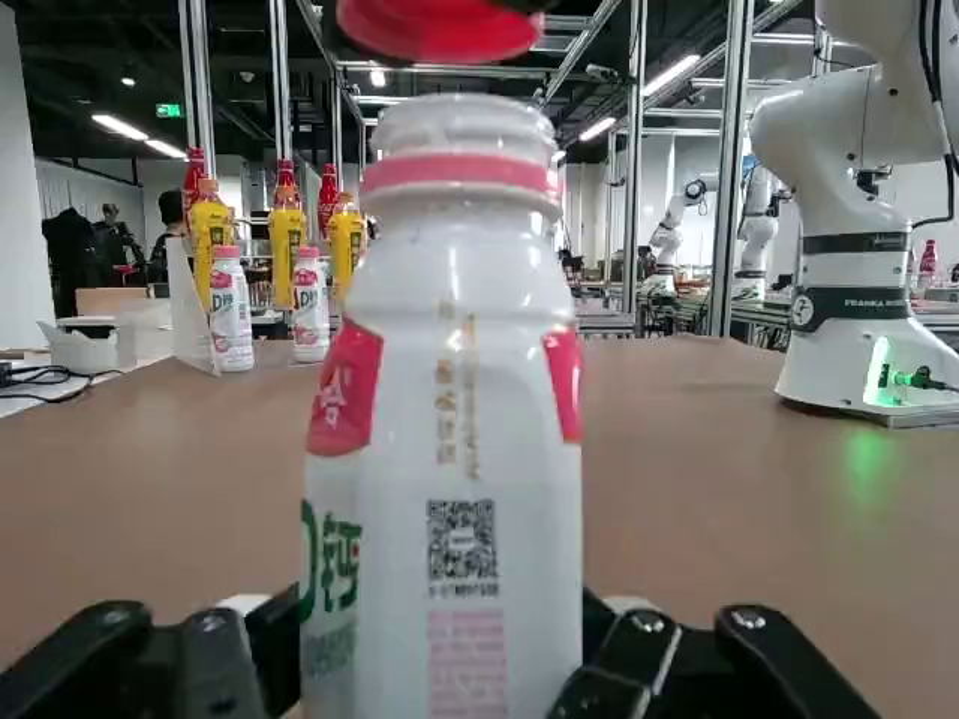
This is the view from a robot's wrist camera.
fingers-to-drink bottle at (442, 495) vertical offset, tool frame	36 mm up
